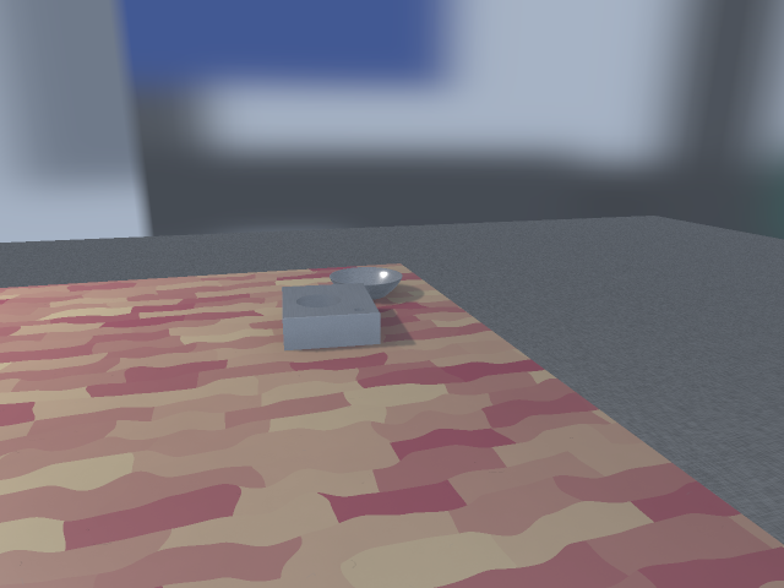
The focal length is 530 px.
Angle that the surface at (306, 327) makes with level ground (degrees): 90 degrees
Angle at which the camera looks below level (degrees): 16 degrees
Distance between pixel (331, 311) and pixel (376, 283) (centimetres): 19 cm
